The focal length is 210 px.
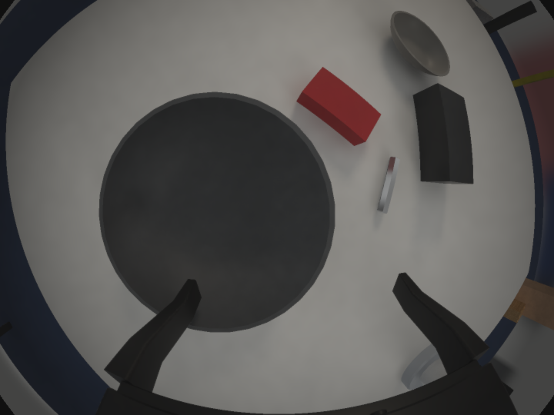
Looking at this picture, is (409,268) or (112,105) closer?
(112,105)

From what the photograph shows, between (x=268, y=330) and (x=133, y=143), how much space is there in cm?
16.9

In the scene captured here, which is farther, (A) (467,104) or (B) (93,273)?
(A) (467,104)

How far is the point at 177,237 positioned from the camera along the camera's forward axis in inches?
5.27

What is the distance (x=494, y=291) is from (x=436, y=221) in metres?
0.31

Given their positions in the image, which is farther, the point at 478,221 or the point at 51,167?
the point at 478,221

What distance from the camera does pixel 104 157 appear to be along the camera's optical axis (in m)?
0.12

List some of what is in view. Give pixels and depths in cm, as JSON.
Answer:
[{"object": "bowl", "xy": [218, 210], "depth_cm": 13.7}, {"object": "block", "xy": [339, 107], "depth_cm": 12.9}]

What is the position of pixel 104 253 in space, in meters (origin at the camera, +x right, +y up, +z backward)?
(-0.145, -0.039, -0.130)

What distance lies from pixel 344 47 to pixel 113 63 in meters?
0.21

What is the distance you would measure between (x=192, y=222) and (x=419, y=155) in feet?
0.67

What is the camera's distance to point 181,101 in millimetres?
87

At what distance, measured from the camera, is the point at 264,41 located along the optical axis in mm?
133

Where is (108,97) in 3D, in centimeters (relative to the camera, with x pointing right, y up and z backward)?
(-14.4, 9.4, -11.8)

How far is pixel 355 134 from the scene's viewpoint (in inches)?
5.24

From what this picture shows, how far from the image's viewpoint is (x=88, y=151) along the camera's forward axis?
0.12 metres

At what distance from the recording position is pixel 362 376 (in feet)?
0.59

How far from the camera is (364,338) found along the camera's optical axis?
172mm
